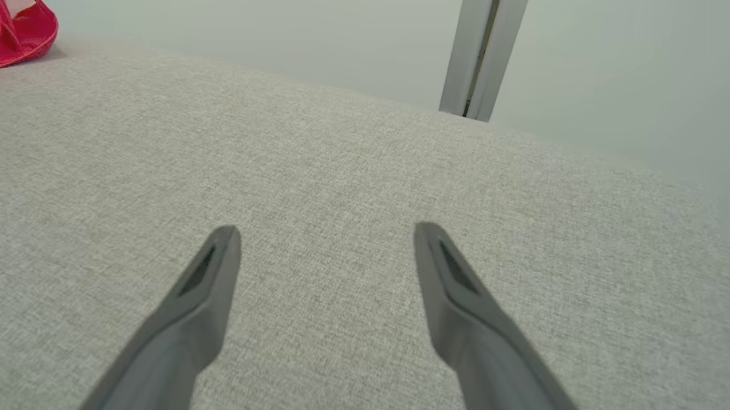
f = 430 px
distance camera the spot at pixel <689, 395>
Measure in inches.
6.6 inches
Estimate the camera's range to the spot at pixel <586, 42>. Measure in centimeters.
56.6 centimeters
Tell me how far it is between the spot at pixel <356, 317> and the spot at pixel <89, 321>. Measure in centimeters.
10.4 centimeters
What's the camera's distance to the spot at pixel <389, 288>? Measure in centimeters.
18.7 centimeters
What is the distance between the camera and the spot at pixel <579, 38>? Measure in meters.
0.567 meters
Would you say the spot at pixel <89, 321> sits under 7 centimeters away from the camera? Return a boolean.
false
